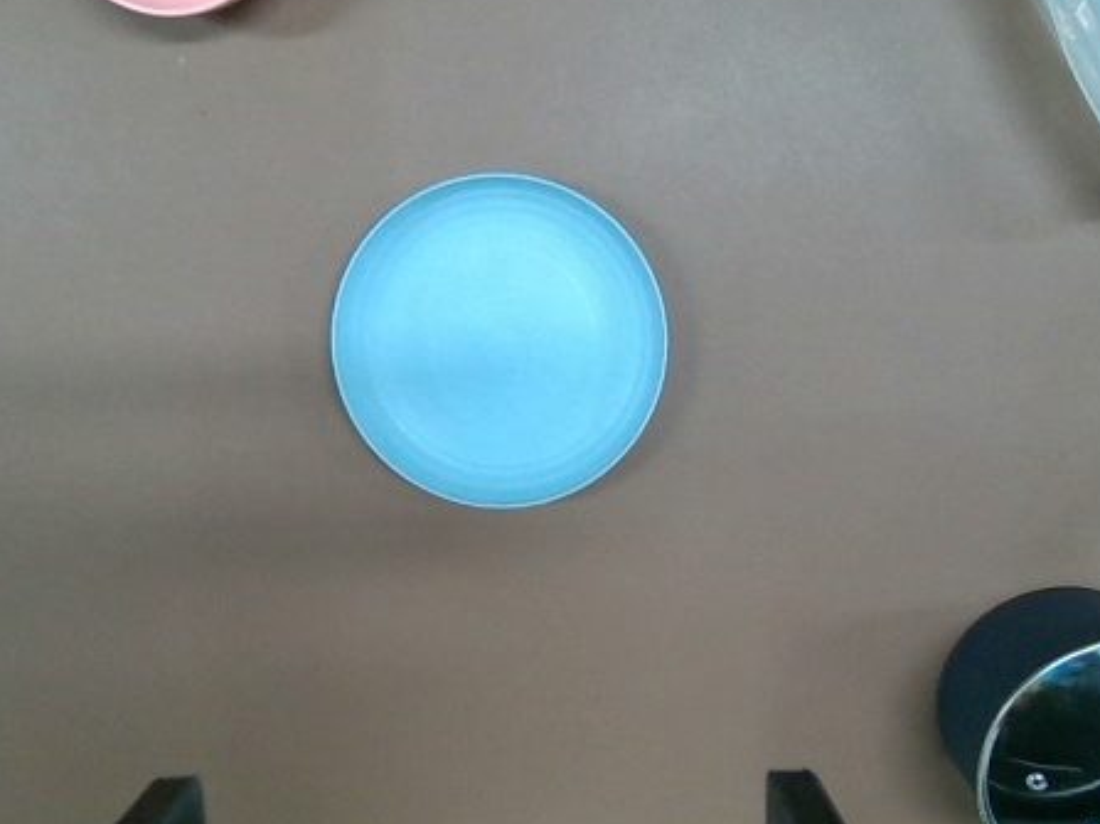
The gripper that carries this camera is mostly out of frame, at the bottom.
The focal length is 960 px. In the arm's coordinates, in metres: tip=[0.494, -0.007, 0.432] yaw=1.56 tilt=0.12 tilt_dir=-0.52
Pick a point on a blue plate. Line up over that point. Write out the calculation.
Blue plate: pixel (500, 338)
Spot straight below the gripper: (570, 378)
Error right in the picture ≈ -0.042 m
Error up in the picture ≈ 0.026 m
Picture right, in the arm's axes = (cos(yaw), sin(yaw)) = (cos(1.56), sin(1.56)) = (0.011, 1.000)
Picture up, in the arm's axes = (-sin(yaw), cos(yaw)) = (-1.000, 0.011)
Move = error right × picture right + error up × picture up = -0.042 × (0.011, 1.000) + 0.026 × (-1.000, 0.011) = (-0.026, -0.042) m
New position = tip + move = (0.494, -0.007) + (-0.026, -0.042) = (0.468, -0.049) m
Length of the move = √((-0.026)² + (-0.042)²) = 0.049 m
Already lined up (within 0.02 m)? 0.049 ≥ 0.02, so no
